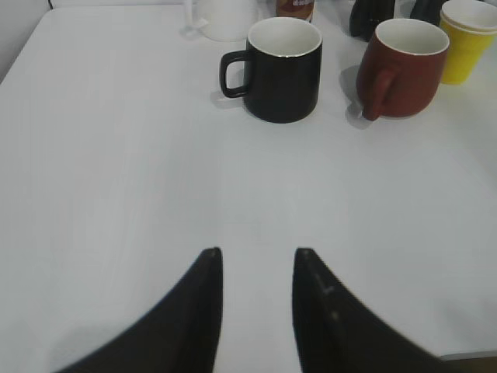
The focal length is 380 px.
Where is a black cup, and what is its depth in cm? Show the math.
Pixel: (281, 69)
Opposite edges: (264, 120), (276, 17)
Size in the image = sqrt((276 - 264)^2 + (120 - 17)^2) = 104 px
True size: about 11.5 cm
Depth = focal length * true size / size in the image = 380 * 11.5 / 104 = 42.0 cm
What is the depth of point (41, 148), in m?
0.408
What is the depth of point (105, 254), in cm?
32.2
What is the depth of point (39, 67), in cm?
51.3
